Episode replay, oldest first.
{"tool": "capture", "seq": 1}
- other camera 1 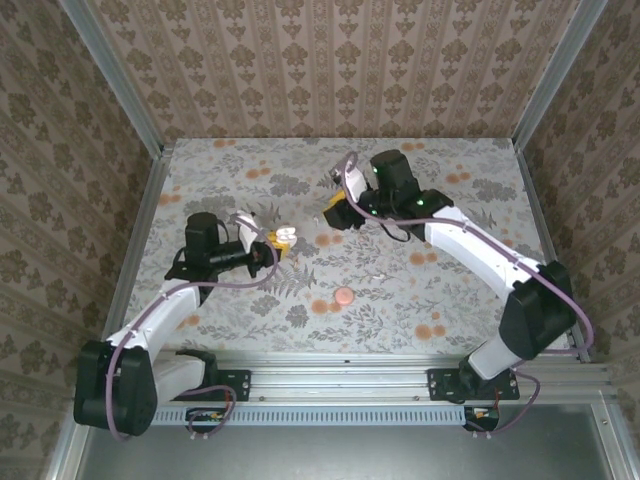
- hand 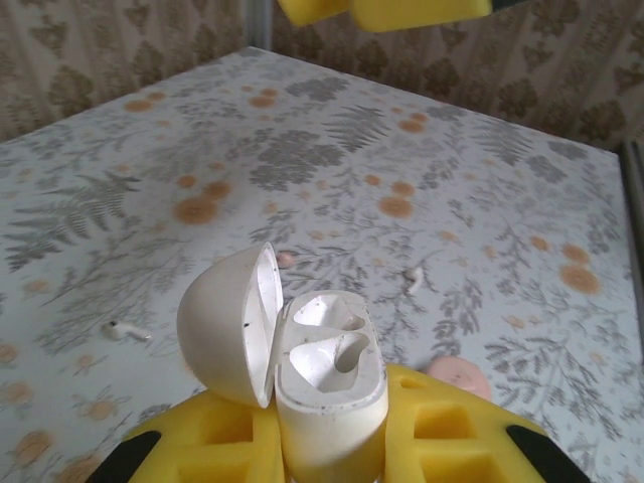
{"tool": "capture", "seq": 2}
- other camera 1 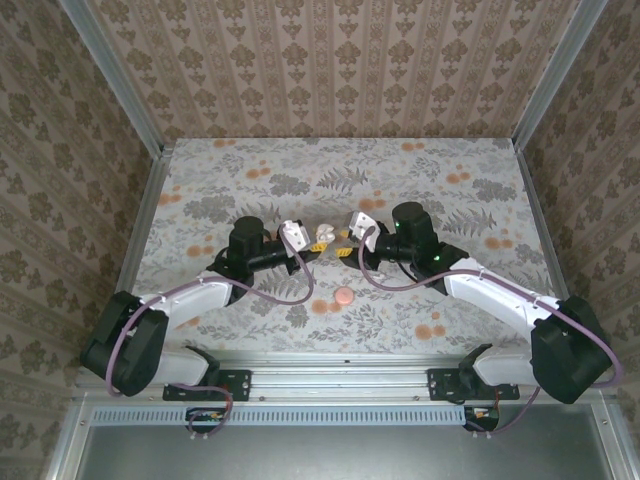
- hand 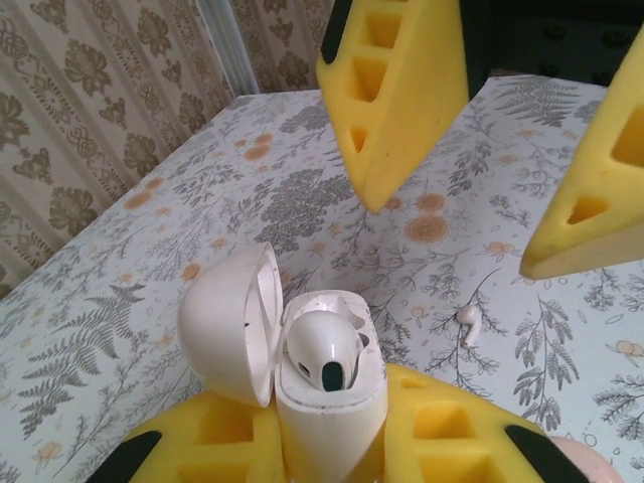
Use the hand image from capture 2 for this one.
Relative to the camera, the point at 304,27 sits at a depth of 69 centimeters.
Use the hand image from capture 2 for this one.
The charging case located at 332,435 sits 6 centimeters from the camera.
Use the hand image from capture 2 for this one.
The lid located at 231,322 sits 6 centimeters from the camera.
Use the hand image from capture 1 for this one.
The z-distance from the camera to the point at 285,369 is 7 centimeters.
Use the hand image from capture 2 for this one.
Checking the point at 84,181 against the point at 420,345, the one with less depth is the point at 420,345.
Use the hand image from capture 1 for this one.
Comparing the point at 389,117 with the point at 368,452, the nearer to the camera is the point at 368,452.
